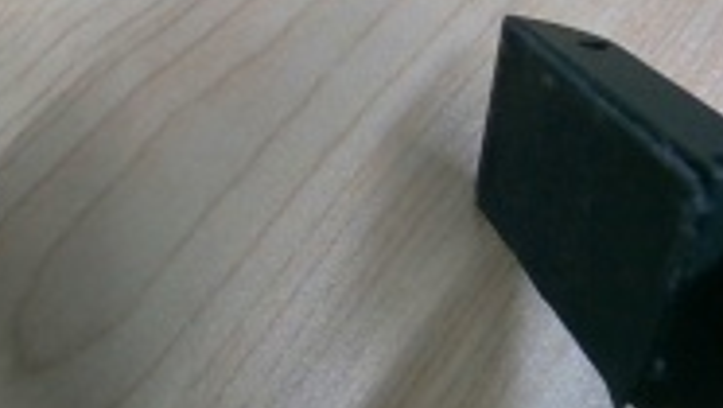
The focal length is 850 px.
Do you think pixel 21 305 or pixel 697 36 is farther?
pixel 697 36

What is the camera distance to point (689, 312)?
0.228 feet

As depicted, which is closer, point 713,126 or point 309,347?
point 713,126

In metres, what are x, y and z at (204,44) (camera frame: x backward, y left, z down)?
(-0.111, 0.021, -0.021)

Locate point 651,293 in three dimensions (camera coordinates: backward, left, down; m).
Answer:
(-0.070, -0.021, 0.006)

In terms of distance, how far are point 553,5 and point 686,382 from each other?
0.065 m

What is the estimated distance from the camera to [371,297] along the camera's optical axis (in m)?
0.104

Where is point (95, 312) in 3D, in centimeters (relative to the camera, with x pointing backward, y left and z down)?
(-9.6, 3.1, 1.3)

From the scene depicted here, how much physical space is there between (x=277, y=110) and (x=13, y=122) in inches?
1.35

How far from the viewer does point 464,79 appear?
117mm

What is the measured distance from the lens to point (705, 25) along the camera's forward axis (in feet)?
0.418

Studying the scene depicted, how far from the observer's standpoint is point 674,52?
0.125 metres

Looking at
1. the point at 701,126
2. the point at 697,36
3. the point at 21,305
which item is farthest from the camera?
the point at 697,36

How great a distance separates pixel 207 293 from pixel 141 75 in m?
0.030

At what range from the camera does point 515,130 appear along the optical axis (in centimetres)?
9.0

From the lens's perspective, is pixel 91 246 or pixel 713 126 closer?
pixel 713 126

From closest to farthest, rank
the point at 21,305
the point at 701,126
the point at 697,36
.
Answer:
the point at 701,126
the point at 21,305
the point at 697,36

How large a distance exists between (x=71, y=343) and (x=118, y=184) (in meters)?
0.020

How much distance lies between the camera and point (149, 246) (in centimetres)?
10.0

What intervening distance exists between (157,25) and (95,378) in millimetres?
47

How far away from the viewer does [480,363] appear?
4.11 inches

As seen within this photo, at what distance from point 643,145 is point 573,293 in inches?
0.66

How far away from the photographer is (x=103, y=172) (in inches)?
4.02
